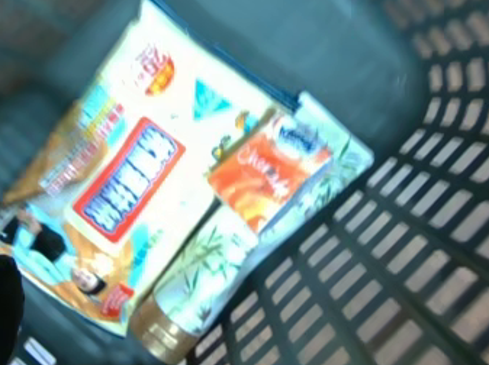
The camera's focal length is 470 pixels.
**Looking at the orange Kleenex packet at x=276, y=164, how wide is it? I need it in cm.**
5.0 cm

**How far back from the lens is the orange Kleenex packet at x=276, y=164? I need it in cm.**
31.8 cm

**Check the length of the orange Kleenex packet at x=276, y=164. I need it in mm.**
80 mm

